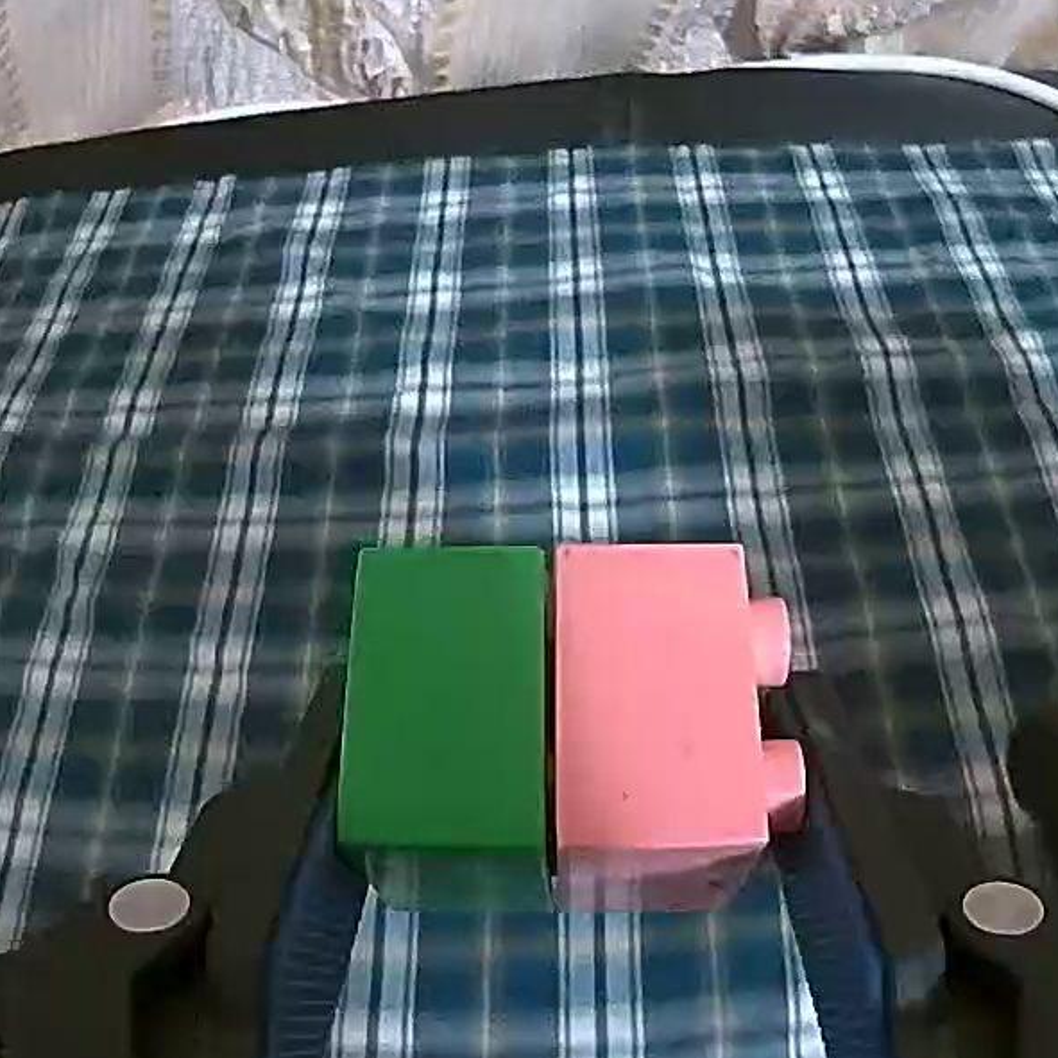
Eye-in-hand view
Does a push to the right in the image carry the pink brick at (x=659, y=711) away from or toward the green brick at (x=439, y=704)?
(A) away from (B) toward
A
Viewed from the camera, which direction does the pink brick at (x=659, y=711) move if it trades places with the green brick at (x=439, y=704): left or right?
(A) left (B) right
A
